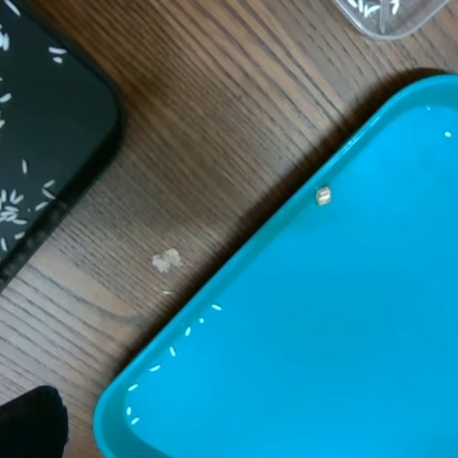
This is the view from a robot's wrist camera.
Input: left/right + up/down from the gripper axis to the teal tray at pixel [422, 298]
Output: right by 8.7 cm / down by 7.6 cm
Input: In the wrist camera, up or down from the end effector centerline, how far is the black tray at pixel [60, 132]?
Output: up by 3.0 cm
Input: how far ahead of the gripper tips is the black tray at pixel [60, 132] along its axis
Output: 14.3 cm
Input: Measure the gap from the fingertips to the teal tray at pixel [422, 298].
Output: 20.3 cm
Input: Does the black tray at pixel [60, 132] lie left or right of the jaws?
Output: left
